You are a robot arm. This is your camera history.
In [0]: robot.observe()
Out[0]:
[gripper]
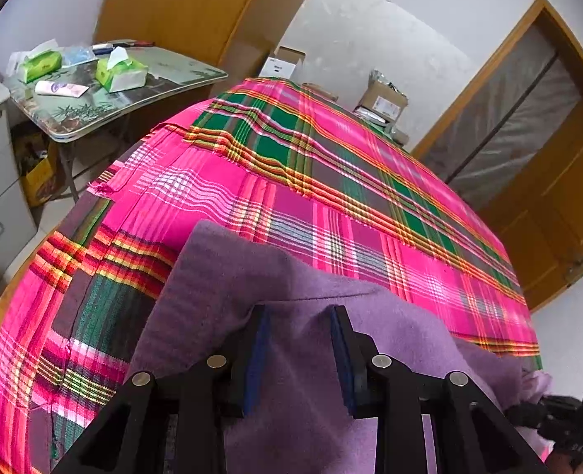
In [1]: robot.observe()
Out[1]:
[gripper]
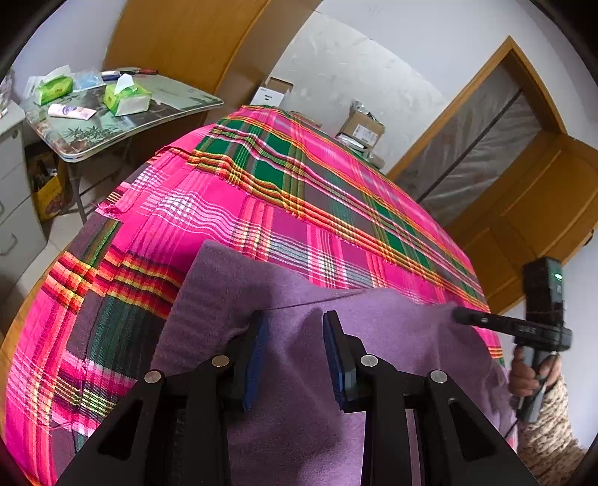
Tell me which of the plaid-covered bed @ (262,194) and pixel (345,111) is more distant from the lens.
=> pixel (345,111)
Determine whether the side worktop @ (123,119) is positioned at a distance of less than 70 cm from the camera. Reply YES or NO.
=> YES
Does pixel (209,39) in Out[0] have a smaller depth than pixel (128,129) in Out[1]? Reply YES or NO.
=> NO
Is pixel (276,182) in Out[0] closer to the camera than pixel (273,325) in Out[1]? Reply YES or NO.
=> NO
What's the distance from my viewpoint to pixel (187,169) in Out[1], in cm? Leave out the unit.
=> 17.0
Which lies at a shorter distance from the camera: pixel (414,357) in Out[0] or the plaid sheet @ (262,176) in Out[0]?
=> pixel (414,357) in Out[0]
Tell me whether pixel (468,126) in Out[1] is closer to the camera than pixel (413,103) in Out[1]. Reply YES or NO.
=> NO
